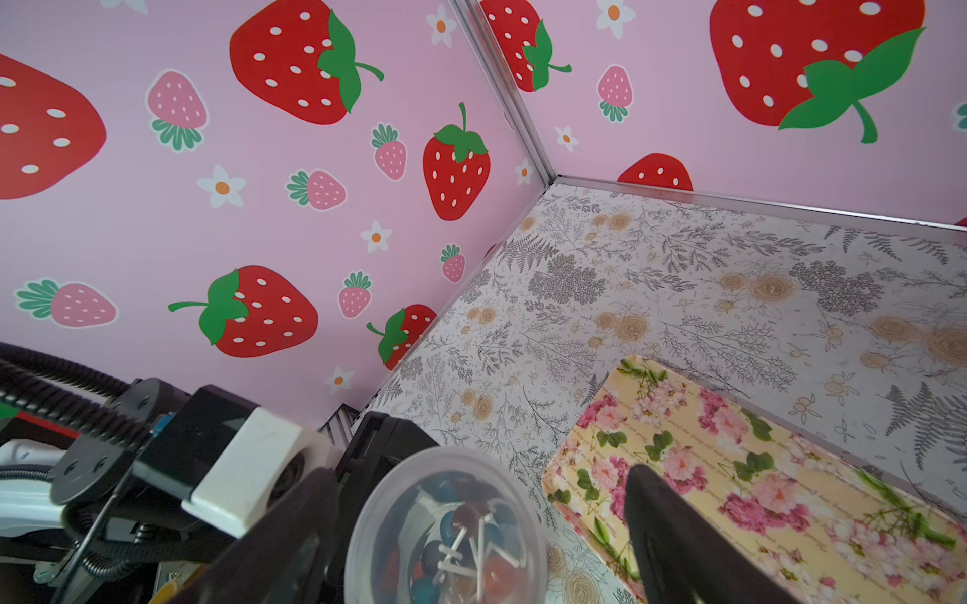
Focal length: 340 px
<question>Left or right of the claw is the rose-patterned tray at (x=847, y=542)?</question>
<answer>Right, as far as I can tell.</answer>
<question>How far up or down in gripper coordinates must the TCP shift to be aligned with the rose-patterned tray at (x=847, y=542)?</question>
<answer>The gripper should go 0.216 m down.</answer>
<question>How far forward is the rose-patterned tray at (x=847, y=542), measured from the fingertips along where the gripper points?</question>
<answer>0.110 m more.</answer>
